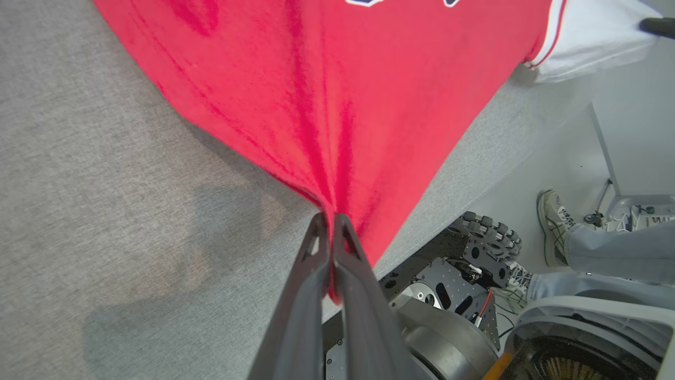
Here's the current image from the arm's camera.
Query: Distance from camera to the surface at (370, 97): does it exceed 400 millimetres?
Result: nope
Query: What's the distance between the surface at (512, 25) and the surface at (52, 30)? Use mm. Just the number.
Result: 329
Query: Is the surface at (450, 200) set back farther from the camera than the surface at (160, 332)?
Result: yep
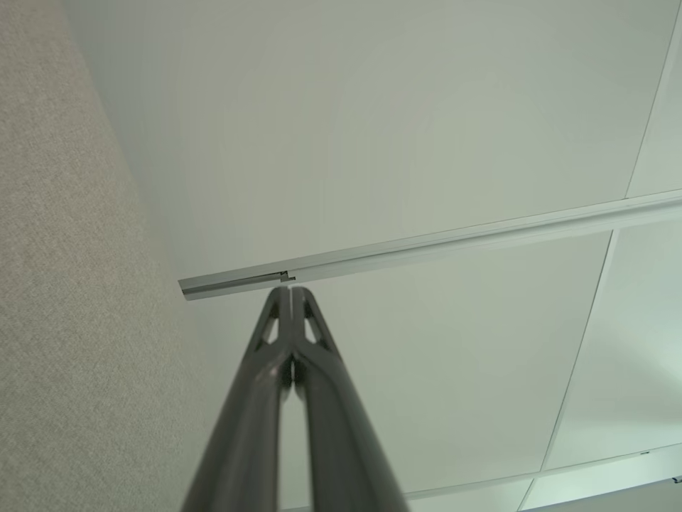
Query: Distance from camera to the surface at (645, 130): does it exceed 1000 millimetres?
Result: nope
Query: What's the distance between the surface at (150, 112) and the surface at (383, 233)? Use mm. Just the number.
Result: 380
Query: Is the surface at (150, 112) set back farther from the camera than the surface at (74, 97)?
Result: yep
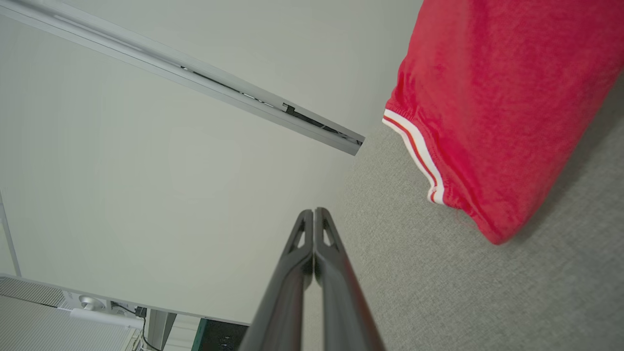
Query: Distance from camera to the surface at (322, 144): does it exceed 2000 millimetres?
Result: nope
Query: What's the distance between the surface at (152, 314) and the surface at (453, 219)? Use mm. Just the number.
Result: 1312
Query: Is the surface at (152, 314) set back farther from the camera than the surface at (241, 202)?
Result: yep
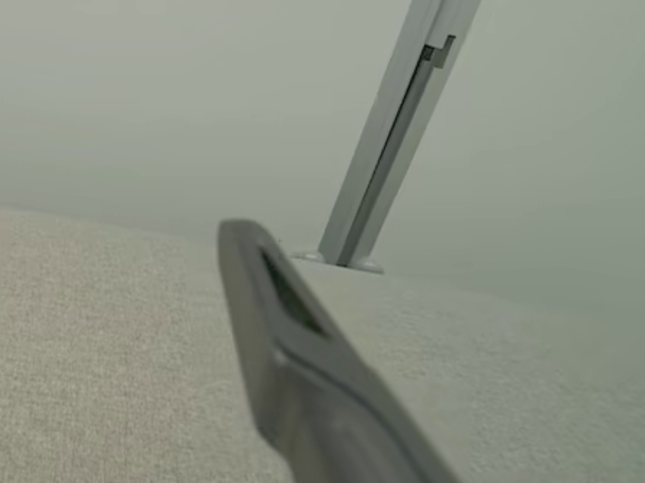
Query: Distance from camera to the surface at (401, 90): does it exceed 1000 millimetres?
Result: nope
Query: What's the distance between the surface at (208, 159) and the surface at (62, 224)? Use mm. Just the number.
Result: 320
